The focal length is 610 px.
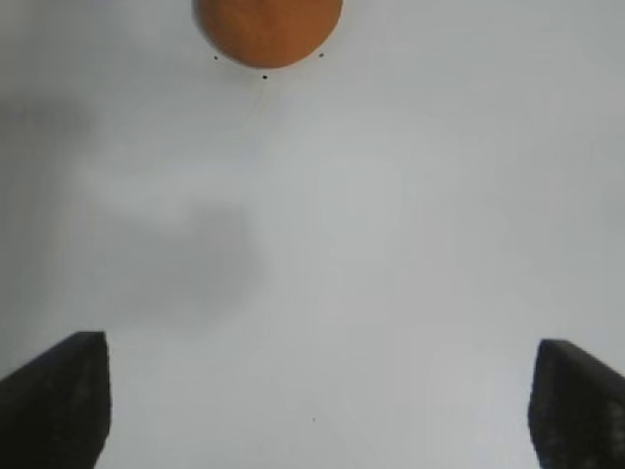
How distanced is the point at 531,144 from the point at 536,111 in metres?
0.02

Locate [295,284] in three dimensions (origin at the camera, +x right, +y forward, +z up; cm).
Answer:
(-1.0, 36.3, -2.9)

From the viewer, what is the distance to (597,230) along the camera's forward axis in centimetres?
36.0

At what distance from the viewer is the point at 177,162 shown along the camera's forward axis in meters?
0.37

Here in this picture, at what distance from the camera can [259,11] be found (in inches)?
13.72

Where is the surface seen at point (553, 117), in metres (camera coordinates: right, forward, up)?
(0.145, 0.369, 0.071)

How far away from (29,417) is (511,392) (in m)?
0.31

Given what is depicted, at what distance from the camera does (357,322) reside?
1.179 ft

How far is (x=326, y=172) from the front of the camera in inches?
14.51

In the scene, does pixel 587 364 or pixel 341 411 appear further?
pixel 341 411

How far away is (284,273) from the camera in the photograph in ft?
1.19

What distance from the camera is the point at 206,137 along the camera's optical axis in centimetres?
37.3

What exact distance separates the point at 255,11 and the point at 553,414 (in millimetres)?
294

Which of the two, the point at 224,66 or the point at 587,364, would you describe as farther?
the point at 224,66

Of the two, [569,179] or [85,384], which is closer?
[85,384]

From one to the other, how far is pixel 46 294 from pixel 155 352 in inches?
2.91

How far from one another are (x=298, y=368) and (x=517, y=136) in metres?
0.19

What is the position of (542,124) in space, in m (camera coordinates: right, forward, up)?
(0.138, 0.369, 0.066)

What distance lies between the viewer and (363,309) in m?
0.36

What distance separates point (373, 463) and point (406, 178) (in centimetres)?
16.5

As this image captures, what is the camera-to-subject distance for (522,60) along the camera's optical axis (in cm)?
37.3
